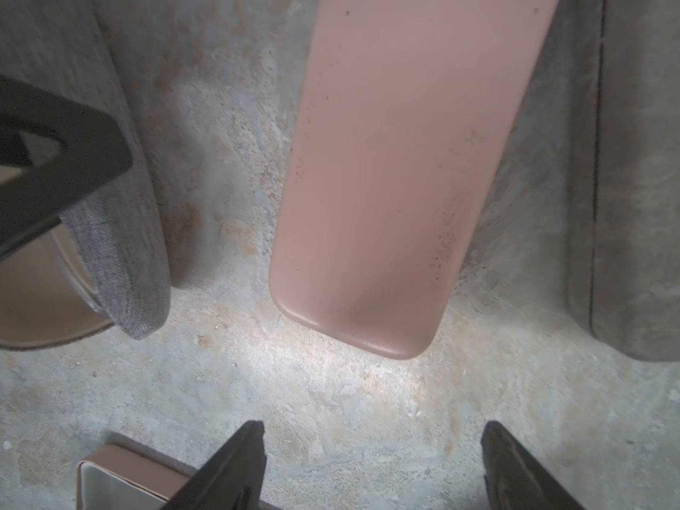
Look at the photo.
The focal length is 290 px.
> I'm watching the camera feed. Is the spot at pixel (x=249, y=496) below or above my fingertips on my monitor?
below
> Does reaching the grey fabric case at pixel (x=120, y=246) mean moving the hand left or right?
left
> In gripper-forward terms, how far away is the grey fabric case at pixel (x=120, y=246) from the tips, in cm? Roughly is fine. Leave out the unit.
3
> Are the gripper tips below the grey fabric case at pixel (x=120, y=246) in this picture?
yes
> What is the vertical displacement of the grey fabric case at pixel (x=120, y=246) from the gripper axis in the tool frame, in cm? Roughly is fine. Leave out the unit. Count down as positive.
-5
